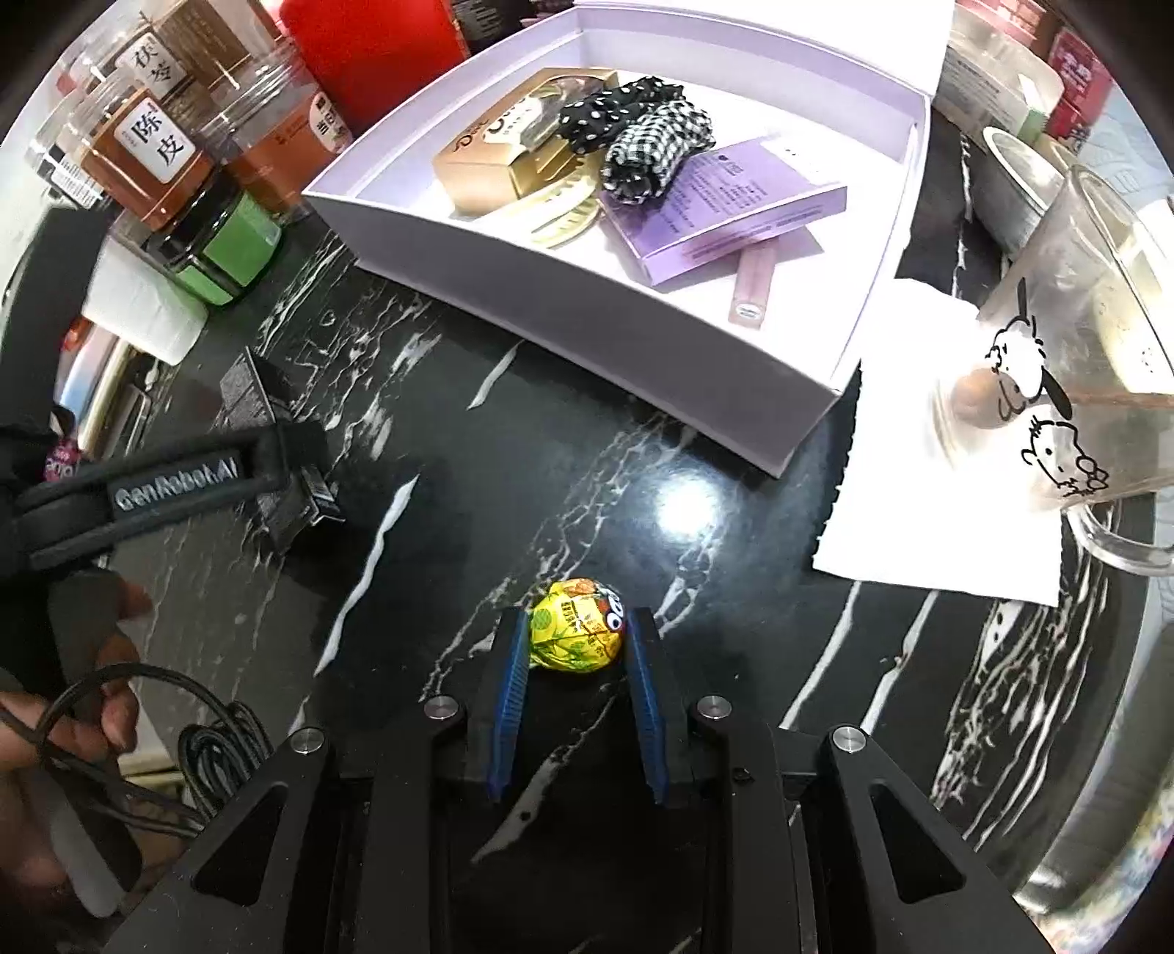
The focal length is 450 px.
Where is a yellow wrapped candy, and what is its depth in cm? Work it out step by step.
Location: (578, 633)
Edge pixels: (577, 578), (577, 673)
Span in the image = 673 - 578 = 95 px
Real span ≈ 2.5 cm
Distance from the camera = focal length × real span / span in the image = 450 × 2.5 / 95 = 11.8 cm
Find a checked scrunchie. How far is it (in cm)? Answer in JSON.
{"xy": [654, 151], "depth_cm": 11.8}
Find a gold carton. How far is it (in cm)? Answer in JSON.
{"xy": [492, 166], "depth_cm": 14.0}
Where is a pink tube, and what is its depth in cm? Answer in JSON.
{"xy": [756, 287], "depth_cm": 14.0}
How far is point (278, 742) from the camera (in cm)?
14.7
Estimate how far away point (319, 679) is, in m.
0.150
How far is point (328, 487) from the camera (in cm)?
16.6
